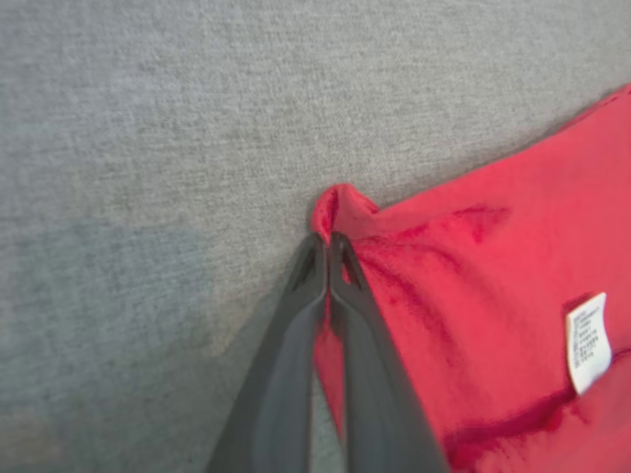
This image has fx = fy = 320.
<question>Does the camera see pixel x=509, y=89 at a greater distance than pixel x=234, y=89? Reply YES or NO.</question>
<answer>YES.</answer>
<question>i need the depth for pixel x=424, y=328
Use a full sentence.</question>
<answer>In this image, the depth of pixel x=424, y=328 is roughly 0.100m.</answer>
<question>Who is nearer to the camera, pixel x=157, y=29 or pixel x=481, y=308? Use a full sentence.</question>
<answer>Comparing how far pixel x=157, y=29 and pixel x=481, y=308 are from the camera, the nearer is pixel x=157, y=29.</answer>
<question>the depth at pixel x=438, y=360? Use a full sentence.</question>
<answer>The camera depth at pixel x=438, y=360 is 0.101m.</answer>
